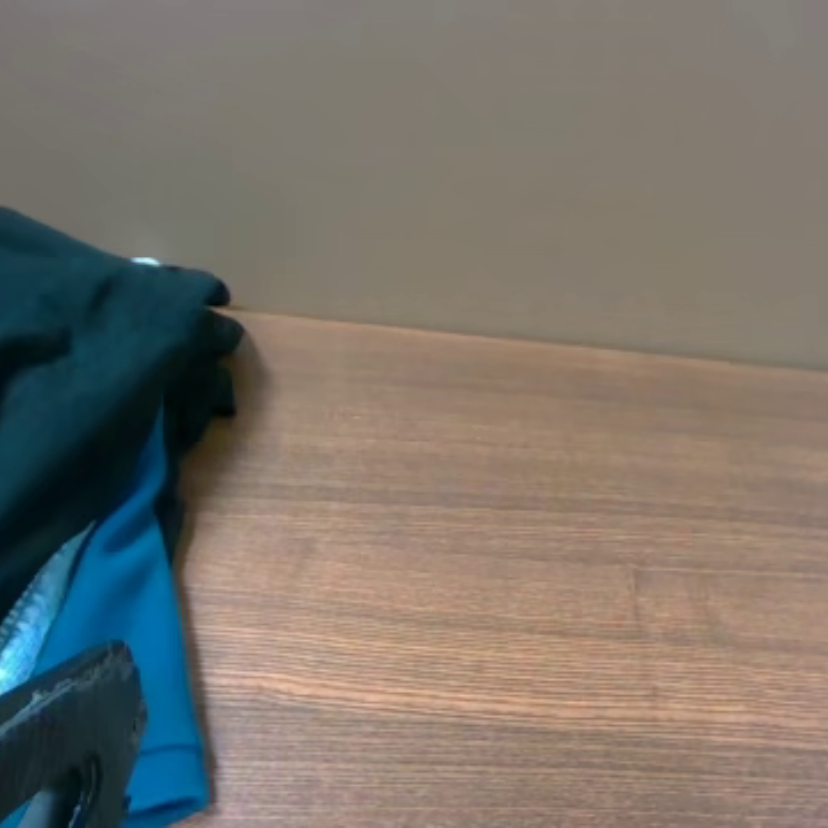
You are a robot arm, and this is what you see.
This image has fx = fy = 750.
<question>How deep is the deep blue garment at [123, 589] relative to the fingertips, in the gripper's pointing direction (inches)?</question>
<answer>6.7</answer>
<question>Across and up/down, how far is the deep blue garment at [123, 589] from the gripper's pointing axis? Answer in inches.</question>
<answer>left 6.2 and down 4.9</answer>
